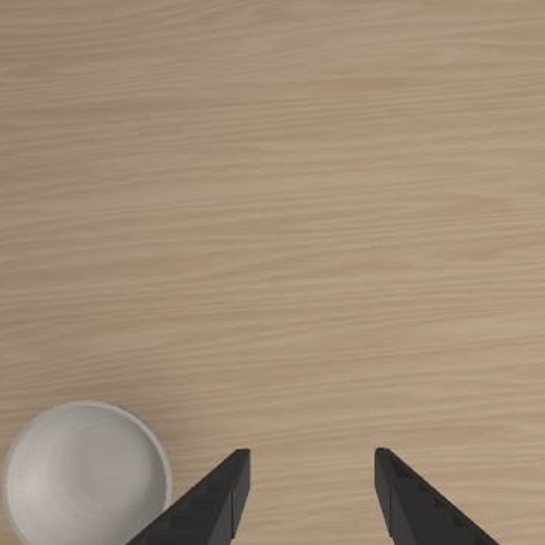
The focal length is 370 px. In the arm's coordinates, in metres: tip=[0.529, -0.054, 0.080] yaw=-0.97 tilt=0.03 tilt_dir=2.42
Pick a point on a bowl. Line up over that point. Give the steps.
Bowl: at (84, 483)
Where the gripper would land: (318, 385)
Offset right in the picture ≈ -0.143 m
Offset up in the picture ≈ -0.061 m
Picture right, in the arm's axes = (cos(yaw), sin(yaw)) = (cos(-0.97), sin(-0.97)) = (0.565, -0.825)
Picture up, in the arm's axes = (-sin(yaw), cos(yaw)) = (0.825, 0.565)
Move = offset right × picture right + offset up × picture up = -0.143 × (0.565, -0.825) + (-0.061) × (0.825, 0.565) = (-0.131, 0.084) m
New position = tip + move = (0.529, -0.054) + (-0.131, 0.084) = (0.398, 0.030) m
Length of the move = √((-0.131)² + 0.084²) = 0.156 m
Lined up before moving (within 0.02 m)? 0.156 ≥ 0.02, so no
